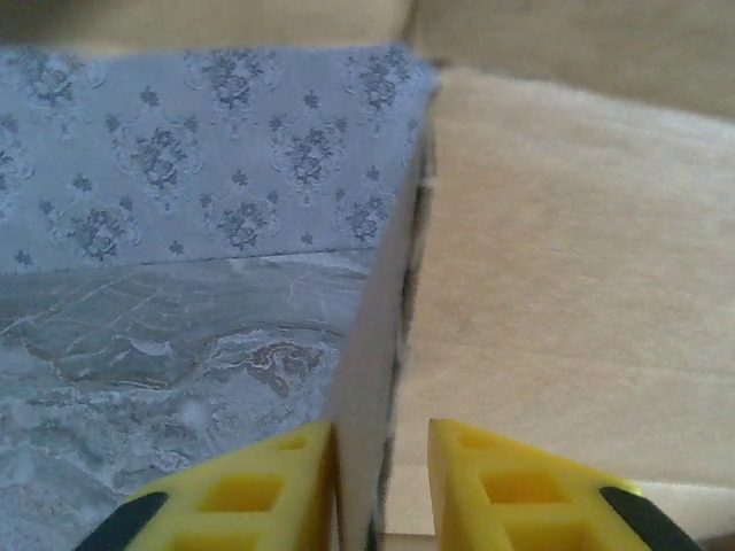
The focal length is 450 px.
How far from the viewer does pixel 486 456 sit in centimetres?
7.3

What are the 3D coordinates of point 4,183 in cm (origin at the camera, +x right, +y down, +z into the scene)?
(-26.9, -6.8, 32.5)

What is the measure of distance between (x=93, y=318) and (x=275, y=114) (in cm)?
20.9

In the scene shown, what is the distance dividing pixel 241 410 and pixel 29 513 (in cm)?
11.6

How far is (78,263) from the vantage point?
37.8 cm

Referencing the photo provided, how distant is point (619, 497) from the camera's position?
0.060 meters

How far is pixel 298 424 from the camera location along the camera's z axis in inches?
11.34

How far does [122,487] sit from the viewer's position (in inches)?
9.63

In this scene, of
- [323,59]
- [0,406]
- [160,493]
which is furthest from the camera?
[323,59]

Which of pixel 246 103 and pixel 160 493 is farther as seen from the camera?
pixel 246 103

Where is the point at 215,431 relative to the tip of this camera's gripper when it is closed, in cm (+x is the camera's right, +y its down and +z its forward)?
(-9.9, 6.1, 18.5)

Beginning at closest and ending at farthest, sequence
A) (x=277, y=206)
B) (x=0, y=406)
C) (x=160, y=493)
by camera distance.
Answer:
(x=160, y=493), (x=0, y=406), (x=277, y=206)

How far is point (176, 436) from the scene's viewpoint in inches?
10.69

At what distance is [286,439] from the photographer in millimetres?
82

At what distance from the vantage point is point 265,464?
72 millimetres

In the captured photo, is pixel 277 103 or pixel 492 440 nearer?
pixel 492 440

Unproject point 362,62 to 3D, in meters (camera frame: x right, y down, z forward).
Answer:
(-0.008, -0.164, 0.345)

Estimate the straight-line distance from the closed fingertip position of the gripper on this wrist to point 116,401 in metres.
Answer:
0.258

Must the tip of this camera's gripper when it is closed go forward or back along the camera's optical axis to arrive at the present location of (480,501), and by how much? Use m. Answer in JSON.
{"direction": "back", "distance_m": 0.032}

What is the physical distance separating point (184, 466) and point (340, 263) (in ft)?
0.735

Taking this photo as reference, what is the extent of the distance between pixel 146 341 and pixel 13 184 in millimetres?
151

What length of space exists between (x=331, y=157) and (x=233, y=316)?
15.5cm

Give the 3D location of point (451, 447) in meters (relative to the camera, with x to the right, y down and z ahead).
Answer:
(0.013, 0.029, 0.076)

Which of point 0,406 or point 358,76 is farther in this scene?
point 358,76

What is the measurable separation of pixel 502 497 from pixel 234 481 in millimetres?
42

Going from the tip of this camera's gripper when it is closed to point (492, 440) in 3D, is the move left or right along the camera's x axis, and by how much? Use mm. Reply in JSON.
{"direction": "right", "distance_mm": 20}

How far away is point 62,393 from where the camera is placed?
0.286 metres
